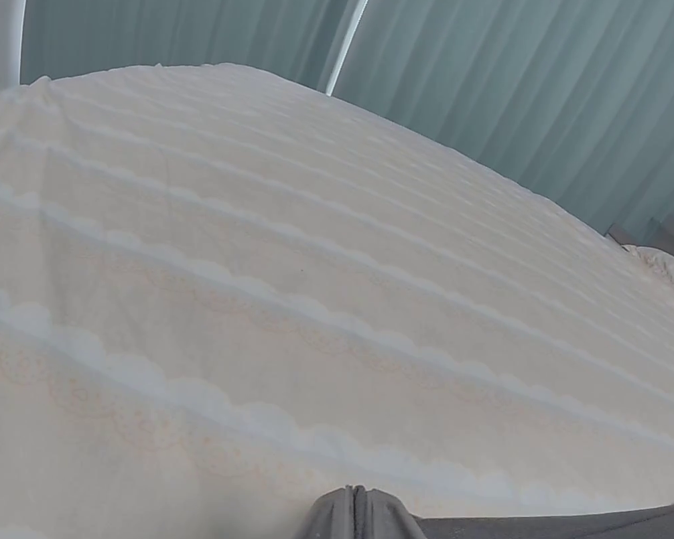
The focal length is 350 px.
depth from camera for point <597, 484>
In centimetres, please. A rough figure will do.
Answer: 15 cm
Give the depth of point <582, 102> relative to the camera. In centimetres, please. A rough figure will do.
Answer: 114 cm
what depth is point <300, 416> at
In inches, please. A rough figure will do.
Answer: 5 in
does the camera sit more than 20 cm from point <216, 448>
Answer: no
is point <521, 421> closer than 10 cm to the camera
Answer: no
